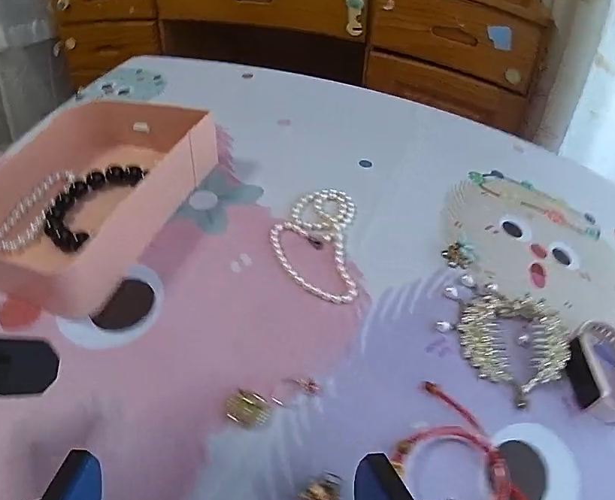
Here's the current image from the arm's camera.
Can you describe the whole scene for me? Various pieces of jewelry and accessories, including strings of white beads and a red cord, are spread over a table covered with colorful cartoon faces. A pink box on the left holds black and white beads. Wooden furniture with drawers stands behind the table.
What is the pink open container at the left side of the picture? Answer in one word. Box
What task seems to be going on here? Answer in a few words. Sorting jewelry into a box
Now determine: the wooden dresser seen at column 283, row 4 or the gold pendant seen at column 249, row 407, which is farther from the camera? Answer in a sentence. Of the wooden dresser seen at column 283, row 4 and the gold pendant seen at column 249, row 407, the one with the larger depth is the wooden dresser.
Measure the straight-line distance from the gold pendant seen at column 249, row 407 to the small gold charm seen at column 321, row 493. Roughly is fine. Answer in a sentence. The distance separating the gold pendant seen at column 249, row 407 and the small gold charm seen at column 321, row 493 is roughly 57 mm.
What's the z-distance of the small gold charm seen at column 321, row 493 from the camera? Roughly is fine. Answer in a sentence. The small gold charm seen at column 321, row 493 sits 193 mm from the camera.
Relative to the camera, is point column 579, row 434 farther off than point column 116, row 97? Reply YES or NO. NO
